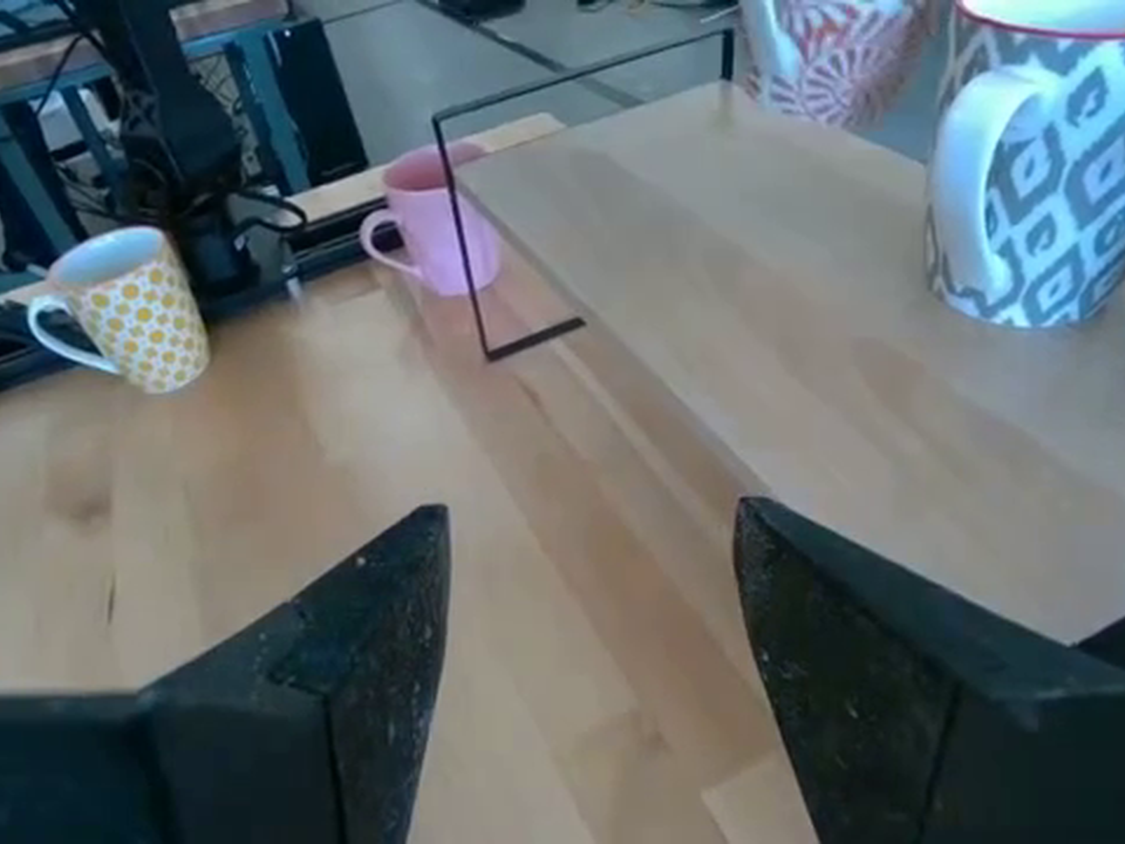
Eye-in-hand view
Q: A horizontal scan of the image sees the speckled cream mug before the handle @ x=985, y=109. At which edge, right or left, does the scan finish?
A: right
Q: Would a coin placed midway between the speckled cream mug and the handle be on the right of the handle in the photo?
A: no
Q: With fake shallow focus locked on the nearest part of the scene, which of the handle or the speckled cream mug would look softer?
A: the speckled cream mug
